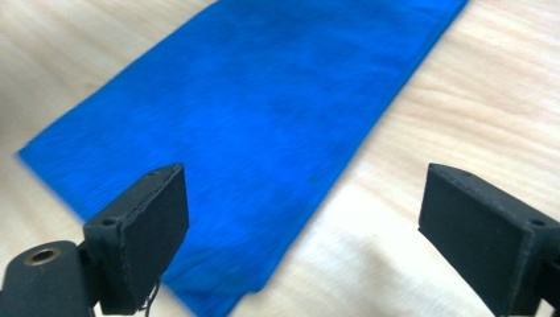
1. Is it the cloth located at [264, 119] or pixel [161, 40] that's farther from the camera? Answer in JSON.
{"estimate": "pixel [161, 40]"}
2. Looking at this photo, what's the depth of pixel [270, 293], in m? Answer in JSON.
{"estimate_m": 0.127}
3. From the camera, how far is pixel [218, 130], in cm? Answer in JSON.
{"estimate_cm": 16.7}
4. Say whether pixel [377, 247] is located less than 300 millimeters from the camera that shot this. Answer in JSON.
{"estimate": true}
